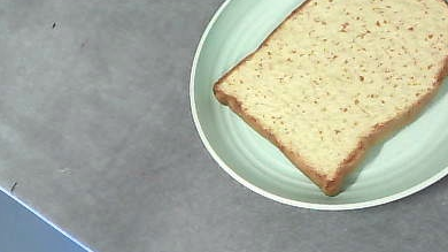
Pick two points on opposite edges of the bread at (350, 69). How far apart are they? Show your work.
Physical span ≈ 11.2 cm
Opposite edges: (293, 11), (404, 124)
Apparent span = sqrt((404 - 293)^2 + (124 - 11)^2) = 158 px
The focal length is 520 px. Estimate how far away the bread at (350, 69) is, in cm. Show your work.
Depth = focal length * physical span / apparent span = 520 * 11.2 / 158 = 36.9 cm
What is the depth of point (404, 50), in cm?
33.2
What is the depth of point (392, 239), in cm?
32.1
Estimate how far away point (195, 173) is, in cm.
38.5
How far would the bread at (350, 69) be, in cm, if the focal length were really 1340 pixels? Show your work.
Depth = focal length * physical span / apparent span = 1340 * 11.2 / 158 = 95.0 cm
